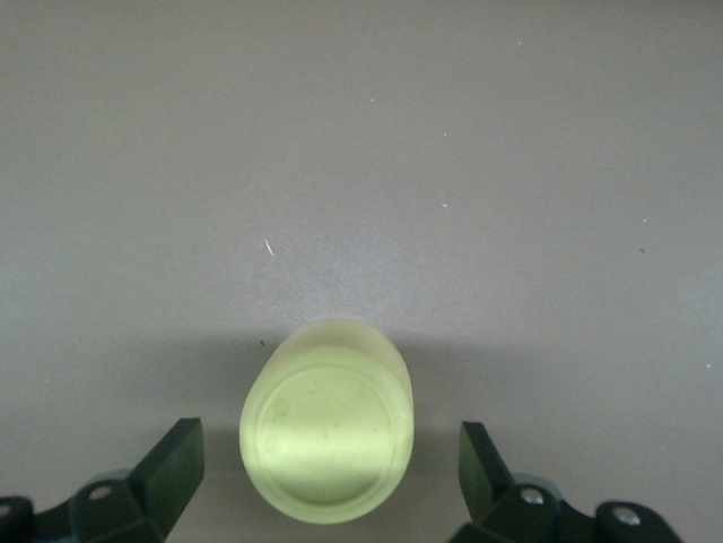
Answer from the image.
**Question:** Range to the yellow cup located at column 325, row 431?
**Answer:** Around 0.132 meters.

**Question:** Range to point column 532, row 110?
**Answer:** Around 0.241 meters.

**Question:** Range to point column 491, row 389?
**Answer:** Around 0.222 meters.

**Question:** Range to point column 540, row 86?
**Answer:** Around 0.243 meters.

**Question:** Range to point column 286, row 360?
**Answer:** Around 0.140 meters.

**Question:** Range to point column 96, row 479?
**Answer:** Around 0.198 meters.

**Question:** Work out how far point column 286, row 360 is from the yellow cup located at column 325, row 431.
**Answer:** approx 0.025 meters

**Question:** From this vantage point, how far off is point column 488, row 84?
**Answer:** The depth is 0.242 meters.

